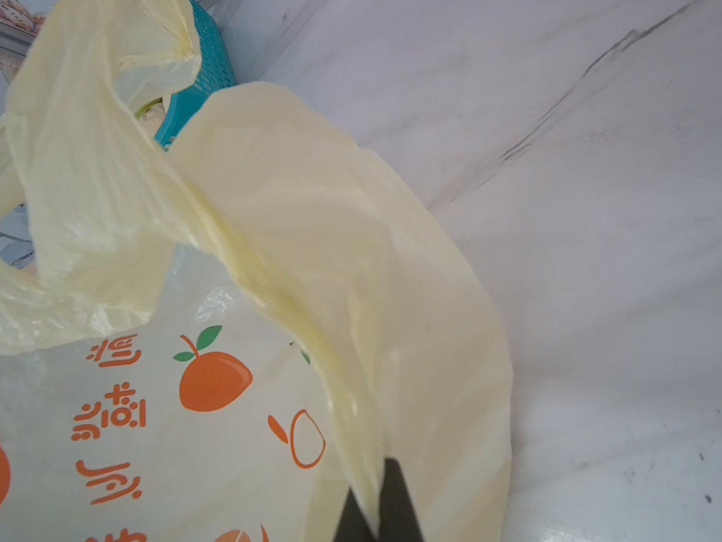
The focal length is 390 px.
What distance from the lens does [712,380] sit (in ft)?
0.609

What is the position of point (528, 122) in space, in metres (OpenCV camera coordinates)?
(0.108, -0.089, 0.246)

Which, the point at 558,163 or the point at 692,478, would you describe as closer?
the point at 692,478

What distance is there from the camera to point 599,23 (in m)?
0.222

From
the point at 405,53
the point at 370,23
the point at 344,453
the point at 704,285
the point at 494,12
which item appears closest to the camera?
the point at 344,453

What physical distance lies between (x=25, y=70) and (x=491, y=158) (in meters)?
0.236

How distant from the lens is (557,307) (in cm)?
23.1

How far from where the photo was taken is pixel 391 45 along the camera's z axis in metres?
0.319

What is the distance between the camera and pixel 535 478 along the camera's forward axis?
0.236 m

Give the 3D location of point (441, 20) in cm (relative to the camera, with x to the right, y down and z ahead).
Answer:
(6.1, -17.7, 29.0)

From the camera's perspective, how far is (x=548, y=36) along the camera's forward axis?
9.46 inches

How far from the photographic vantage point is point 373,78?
0.330 m

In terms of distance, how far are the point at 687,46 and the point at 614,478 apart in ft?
0.711

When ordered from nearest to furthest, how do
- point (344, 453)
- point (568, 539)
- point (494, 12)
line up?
1. point (344, 453)
2. point (568, 539)
3. point (494, 12)

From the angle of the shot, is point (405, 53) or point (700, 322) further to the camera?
point (405, 53)

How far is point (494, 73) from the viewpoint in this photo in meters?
0.262

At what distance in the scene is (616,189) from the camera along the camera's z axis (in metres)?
0.214

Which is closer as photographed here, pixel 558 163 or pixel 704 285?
pixel 704 285

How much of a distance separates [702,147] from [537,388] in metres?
0.148

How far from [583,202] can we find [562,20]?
10.8 cm

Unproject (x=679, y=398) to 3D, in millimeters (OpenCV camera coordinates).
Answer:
(161, 60, 193)

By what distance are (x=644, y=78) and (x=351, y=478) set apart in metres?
0.243

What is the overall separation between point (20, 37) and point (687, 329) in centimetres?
97.2
